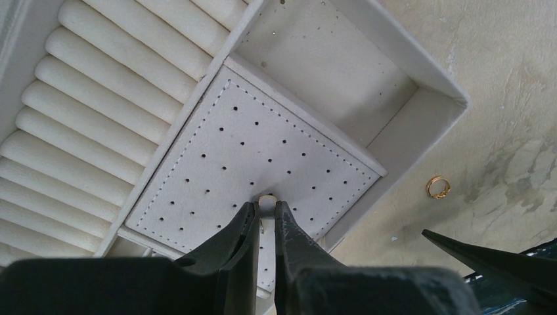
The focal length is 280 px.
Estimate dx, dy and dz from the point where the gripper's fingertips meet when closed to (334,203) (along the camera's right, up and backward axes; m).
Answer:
(0.036, 0.001, -0.006)

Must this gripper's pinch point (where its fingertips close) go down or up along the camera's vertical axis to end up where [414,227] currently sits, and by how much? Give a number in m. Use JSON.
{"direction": "down", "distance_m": 0.039}

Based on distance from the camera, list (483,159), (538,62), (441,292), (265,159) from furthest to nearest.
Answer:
(483,159)
(538,62)
(265,159)
(441,292)

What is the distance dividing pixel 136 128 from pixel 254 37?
74mm

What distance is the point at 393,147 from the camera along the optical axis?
6.09 inches

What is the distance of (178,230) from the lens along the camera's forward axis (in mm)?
154

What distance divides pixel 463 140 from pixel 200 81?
216 mm

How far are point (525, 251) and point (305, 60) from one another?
0.322 m

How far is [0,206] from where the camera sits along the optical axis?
0.145 metres

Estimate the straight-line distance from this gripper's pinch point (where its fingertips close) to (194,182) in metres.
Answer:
0.040

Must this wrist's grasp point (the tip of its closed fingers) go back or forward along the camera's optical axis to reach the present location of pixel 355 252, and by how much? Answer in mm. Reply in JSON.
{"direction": "forward", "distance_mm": 125}

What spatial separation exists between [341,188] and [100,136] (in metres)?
0.123

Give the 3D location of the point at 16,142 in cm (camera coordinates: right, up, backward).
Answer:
(-12.6, 0.8, -13.2)

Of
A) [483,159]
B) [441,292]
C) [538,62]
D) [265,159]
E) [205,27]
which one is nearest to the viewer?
[441,292]

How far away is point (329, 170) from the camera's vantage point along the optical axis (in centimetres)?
14.6

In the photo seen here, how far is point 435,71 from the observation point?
0.122 metres

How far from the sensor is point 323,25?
0.478 ft

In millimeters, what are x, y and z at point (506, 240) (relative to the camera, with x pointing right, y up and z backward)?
(229, -82, -286)

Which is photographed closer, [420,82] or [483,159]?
[420,82]

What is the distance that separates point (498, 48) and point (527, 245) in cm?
21.7

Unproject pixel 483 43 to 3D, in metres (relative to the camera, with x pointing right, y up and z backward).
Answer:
(0.144, 0.084, -0.200)

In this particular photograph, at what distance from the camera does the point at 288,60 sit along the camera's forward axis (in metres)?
0.152

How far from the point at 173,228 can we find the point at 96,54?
0.298 ft

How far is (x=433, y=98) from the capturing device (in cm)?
14.8

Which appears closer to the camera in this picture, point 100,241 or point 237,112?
point 237,112

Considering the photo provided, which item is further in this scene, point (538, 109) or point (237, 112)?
point (538, 109)

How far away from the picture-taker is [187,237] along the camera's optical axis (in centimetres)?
15.6
